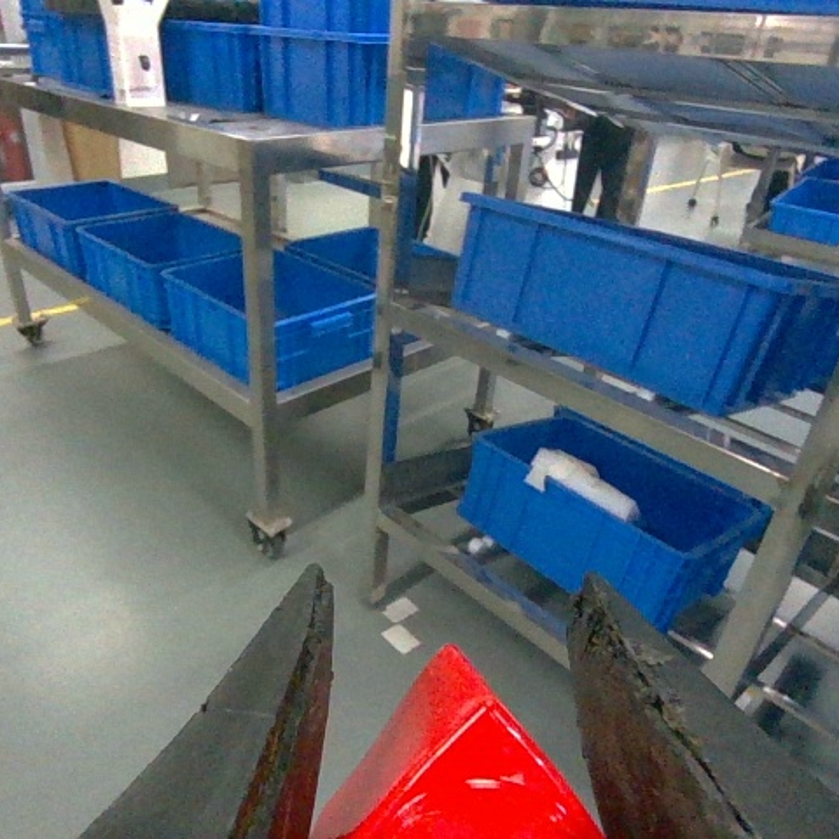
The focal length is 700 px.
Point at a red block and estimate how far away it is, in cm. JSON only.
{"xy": [453, 769], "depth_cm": 8.4}
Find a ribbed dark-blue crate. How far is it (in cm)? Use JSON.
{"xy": [726, 331], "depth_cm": 81.4}
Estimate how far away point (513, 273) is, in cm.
101.2
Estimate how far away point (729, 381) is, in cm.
82.4
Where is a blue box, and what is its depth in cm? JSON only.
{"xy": [666, 560], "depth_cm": 103.7}
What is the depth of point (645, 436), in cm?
84.6
